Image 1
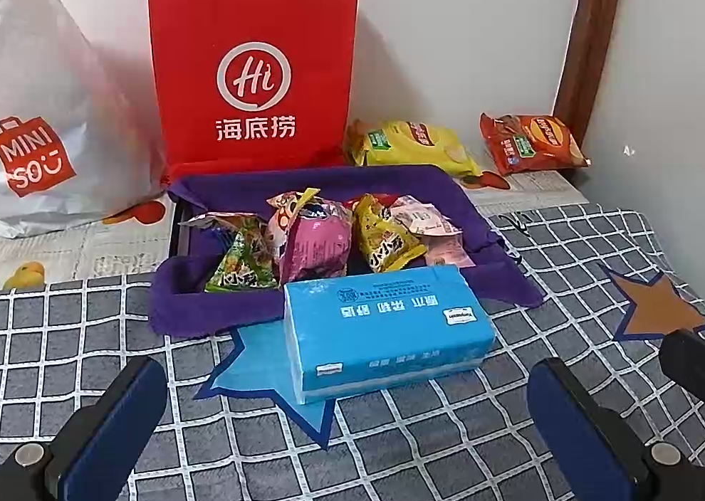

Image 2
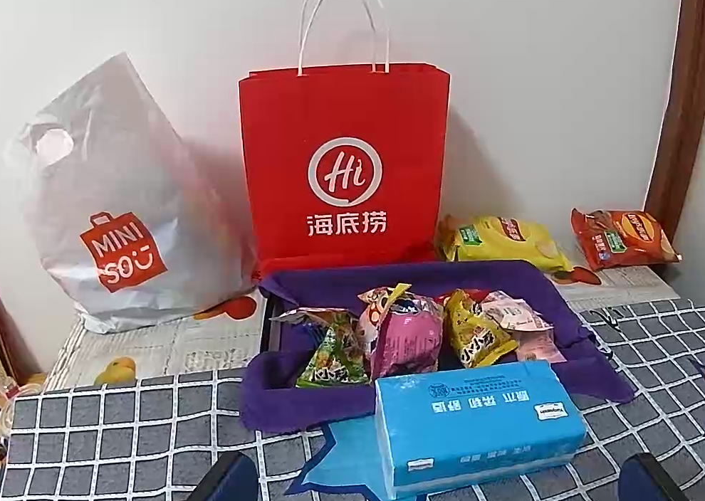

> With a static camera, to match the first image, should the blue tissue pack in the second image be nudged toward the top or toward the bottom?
Toward the top
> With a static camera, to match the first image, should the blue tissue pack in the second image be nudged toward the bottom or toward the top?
Toward the top
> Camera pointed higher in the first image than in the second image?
No
